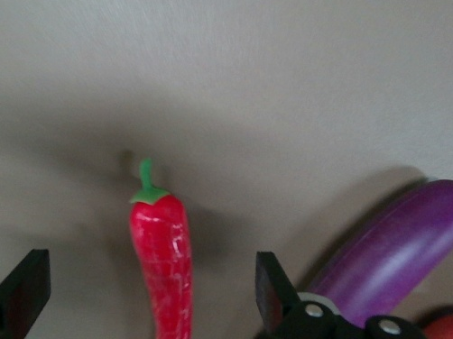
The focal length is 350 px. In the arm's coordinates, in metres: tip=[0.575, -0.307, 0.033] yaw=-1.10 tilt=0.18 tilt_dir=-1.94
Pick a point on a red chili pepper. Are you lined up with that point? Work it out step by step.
Red chili pepper: at (158, 219)
Going straight down, the gripper lands at: (152, 238)
Offset right in the image ≈ 0.004 m
Offset up in the image ≈ 0.009 m
Image right, in the arm's axes = (cos(yaw), sin(yaw)) = (cos(-1.10), sin(-1.10)) = (0.454, -0.891)
Image up, in the arm's axes = (-sin(yaw), cos(yaw)) = (0.891, 0.454)
Move = offset right × image right + offset up × image up = 0.004 × (0.454, -0.891) + 0.009 × (0.891, 0.454) = (0.010, 0.001) m
New position = tip + move = (0.575, -0.307) + (0.010, 0.001) = (0.585, -0.306) m
Length of the move = √(0.010² + 0.001²) = 0.010 m
Lined up (within 0.02 m)? 0.010 < 0.02, so yes
